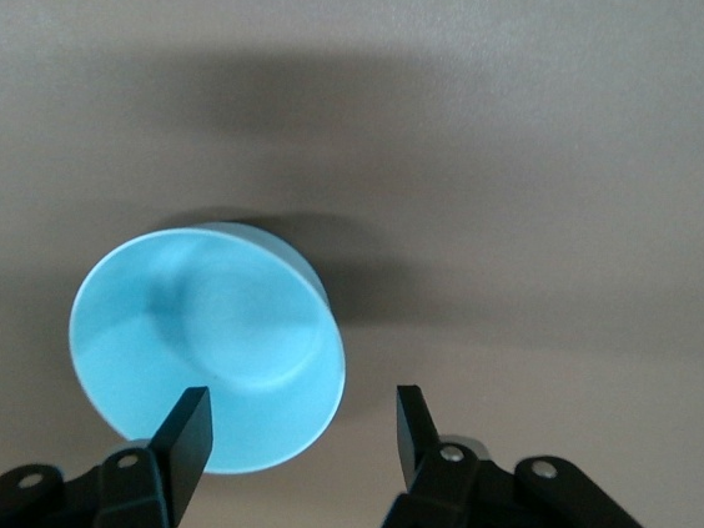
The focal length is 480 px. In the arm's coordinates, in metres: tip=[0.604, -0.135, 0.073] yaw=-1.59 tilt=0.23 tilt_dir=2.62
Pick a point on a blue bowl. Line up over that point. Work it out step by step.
Blue bowl: pixel (216, 306)
Spot straight below the gripper: (330, 299)
Error right in the image ≈ -0.060 m
Error up in the image ≈ -0.006 m
Image right, in the arm's axes = (cos(yaw), sin(yaw)) = (cos(-1.59), sin(-1.59)) = (-0.019, -1.000)
Image up, in the arm's axes = (-sin(yaw), cos(yaw)) = (1.000, -0.019)
Move = error right × image right + error up × image up = -0.060 × (-0.019, -1.000) + (-0.006) × (1.000, -0.019) = (-0.005, 0.060) m
Target = tip + move = (0.604, -0.135) + (-0.005, 0.060) = (0.599, -0.075) m
Distance to move = √((-0.005)² + 0.060²) = 0.060 m
Lined up before the move (within 0.02 m)? 0.060 ≥ 0.02, so no
